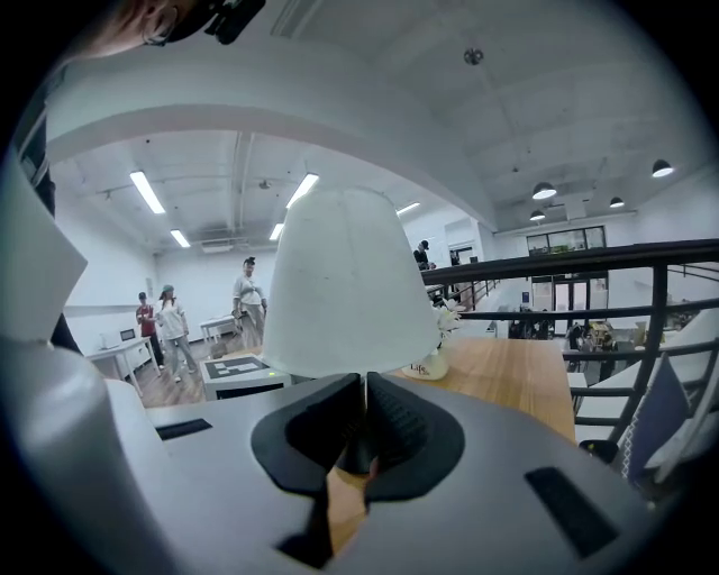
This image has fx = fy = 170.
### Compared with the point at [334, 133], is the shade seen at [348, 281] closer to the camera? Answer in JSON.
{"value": true}

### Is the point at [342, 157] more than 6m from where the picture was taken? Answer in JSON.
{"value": false}

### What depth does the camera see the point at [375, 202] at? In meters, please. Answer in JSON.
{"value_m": 0.15}

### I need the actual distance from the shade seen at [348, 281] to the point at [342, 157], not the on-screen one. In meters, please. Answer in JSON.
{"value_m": 4.04}

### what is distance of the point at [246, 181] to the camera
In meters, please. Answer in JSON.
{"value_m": 2.96}

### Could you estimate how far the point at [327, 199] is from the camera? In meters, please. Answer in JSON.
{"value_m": 0.15}

